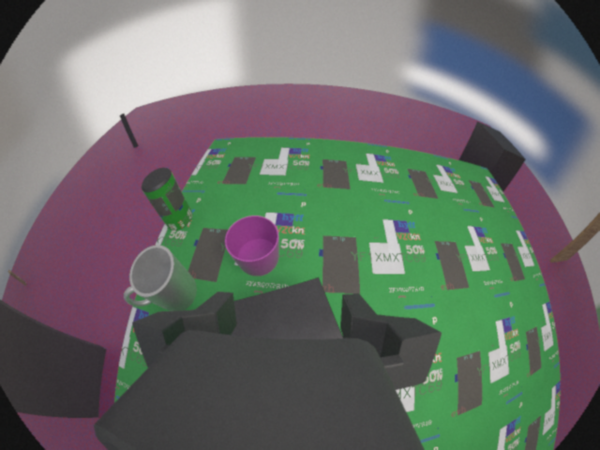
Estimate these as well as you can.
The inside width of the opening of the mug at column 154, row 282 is 74mm.
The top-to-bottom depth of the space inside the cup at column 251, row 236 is 59mm.
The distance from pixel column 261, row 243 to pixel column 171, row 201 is 186mm.
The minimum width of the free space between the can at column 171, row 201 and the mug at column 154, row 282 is 93mm.
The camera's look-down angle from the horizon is 53°.
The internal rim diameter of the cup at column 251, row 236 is 78mm.
